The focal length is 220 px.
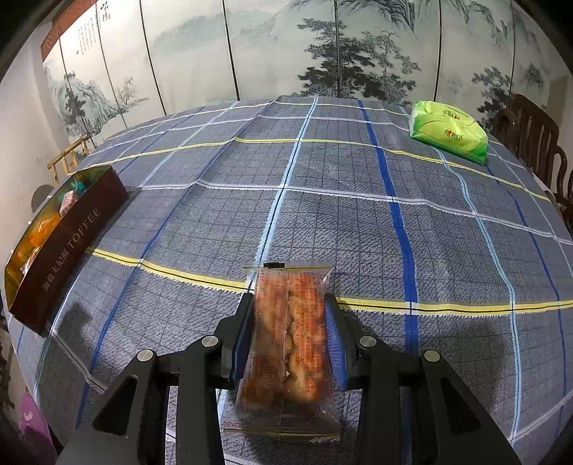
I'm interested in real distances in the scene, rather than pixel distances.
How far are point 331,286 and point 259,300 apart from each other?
4.9 centimetres

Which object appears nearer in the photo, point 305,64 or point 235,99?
point 305,64

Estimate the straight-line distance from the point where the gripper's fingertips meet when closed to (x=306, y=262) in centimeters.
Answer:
3.3

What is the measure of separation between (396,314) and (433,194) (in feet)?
0.477

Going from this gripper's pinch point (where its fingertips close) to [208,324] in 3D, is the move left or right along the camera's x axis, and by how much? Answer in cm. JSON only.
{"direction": "left", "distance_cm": 5.1}

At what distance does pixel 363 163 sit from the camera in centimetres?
23.0

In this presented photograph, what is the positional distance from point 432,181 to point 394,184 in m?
0.055

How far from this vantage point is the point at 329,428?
75mm

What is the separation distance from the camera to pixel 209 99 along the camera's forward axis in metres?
0.941

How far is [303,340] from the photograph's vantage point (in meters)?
0.098

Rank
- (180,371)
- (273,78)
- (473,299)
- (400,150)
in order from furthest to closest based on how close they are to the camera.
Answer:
(273,78) → (400,150) → (473,299) → (180,371)

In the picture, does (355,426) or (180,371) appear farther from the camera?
(355,426)

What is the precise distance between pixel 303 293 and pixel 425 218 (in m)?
0.137

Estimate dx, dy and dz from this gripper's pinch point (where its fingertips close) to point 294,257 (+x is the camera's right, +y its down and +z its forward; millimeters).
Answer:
(4, -26, 25)

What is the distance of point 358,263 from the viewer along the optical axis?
14.7 cm

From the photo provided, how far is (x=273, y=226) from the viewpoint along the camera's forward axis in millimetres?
175

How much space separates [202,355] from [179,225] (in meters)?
0.149

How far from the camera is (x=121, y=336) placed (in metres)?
0.118

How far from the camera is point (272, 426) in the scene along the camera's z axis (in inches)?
3.01

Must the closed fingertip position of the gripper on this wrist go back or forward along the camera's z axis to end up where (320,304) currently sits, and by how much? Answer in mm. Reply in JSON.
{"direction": "back", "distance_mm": 18}

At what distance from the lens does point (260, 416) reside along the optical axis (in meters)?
0.079

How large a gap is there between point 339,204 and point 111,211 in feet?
0.896

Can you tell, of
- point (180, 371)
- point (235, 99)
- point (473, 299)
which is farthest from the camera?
point (235, 99)

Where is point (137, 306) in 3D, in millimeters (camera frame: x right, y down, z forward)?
(-115, 49, 135)

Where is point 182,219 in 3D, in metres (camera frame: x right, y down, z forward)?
(-0.100, -0.022, 0.191)

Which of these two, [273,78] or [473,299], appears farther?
[273,78]

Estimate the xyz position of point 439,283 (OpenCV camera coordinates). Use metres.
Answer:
(0.108, 0.029, 0.128)
